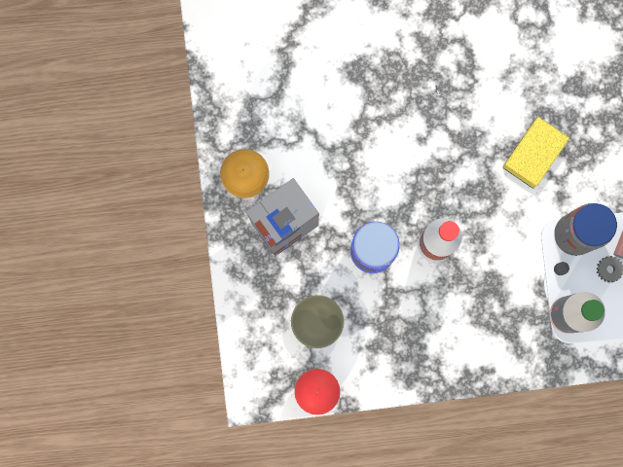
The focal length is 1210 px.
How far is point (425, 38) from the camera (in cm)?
211.6
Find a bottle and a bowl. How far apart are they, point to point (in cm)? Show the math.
Bottle: pixel (577, 312), depth ≈ 173.7 cm
Bowl: pixel (317, 321), depth ≈ 206.1 cm
Difference across the image ≈ 37.3 cm
Depth difference = 206.1 - 173.7 = 32.4 cm
Total distance = sqrt(difference across the image^2 + depth difference^2) = sqrt(37.3^2 + 32.4^2) = 49.4 cm
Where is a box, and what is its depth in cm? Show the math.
Position in the image: (283, 217)
Edges: (260, 234), (308, 199)
Size in pixels = sqrt((308 - 260)^2 + (234 - 199)^2) = 59 px
Real size ≈ 9.3 cm
Distance from the camera = focal length * real size / size in pixels = 1210 * 9.3 / 59 = 190.7 cm
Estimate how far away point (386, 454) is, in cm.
267.1
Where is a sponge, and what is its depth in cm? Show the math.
Position in the image: (535, 153)
Edges: (518, 178), (553, 127)
Size in pixels = sqrt((553 - 518)^2 + (178 - 127)^2) = 62 px
Real size ≈ 10.6 cm
Distance from the camera = focal length * real size / size in pixels = 1210 * 10.6 / 62 = 206.9 cm
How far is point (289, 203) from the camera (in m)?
1.904
